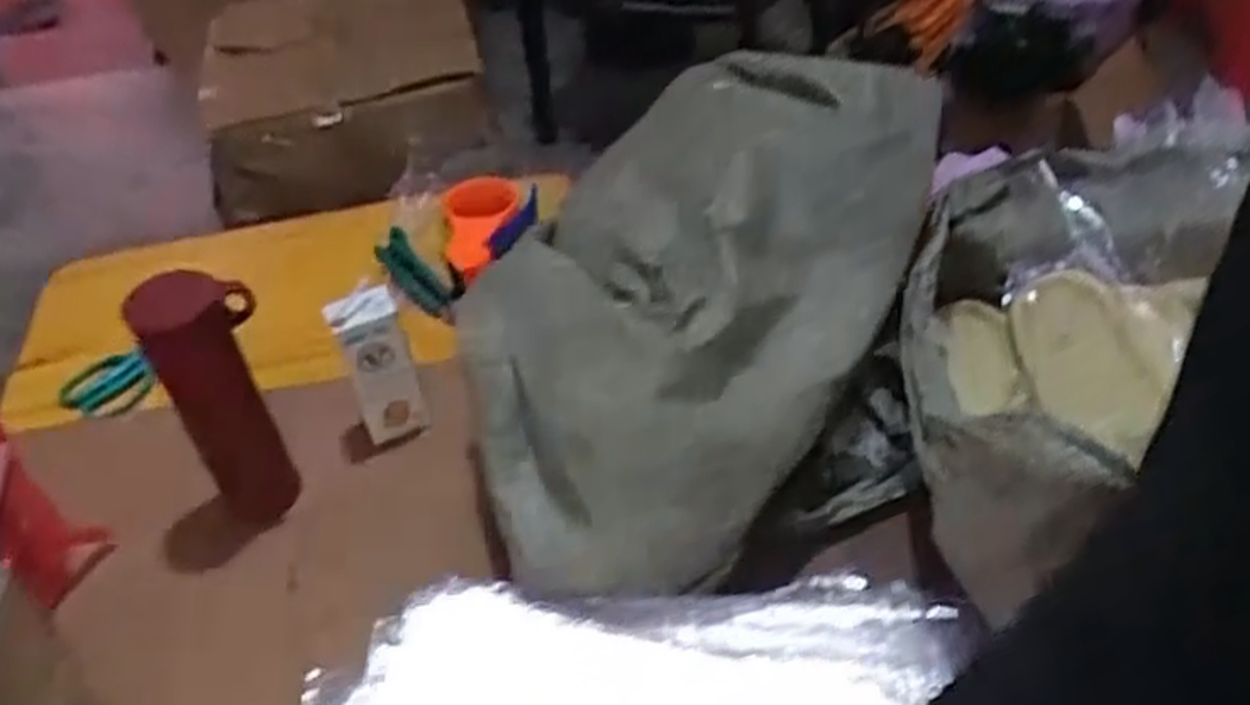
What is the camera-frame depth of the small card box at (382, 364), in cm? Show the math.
Opposite edges: (353, 290), (409, 435)
Actual span across the view ≈ 13.2 cm
Span in pixels = √((409 − 353)² + (435 − 290)²) = 155 px
Focal length ≈ 1120 px
Depth = focal length × actual span ÷ span in pixels = 1120 × 13.2 ÷ 155 = 95.4 cm
